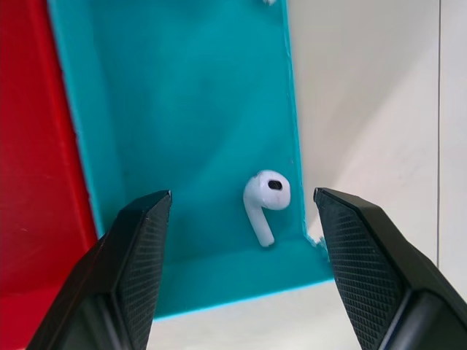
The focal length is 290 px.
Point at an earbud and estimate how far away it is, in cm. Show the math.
Pixel: (266, 191)
Edges: (253, 229), (276, 172)
Apparent size = √((276 - 253)² + (229 - 172)²) = 61 px
True size ≈ 2.8 cm
Distance = focal length × true size / apparent size = 290 × 2.8 / 61 = 13.3 cm
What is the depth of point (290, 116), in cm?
13.9
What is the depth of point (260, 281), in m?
0.118
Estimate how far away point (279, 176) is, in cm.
13.2
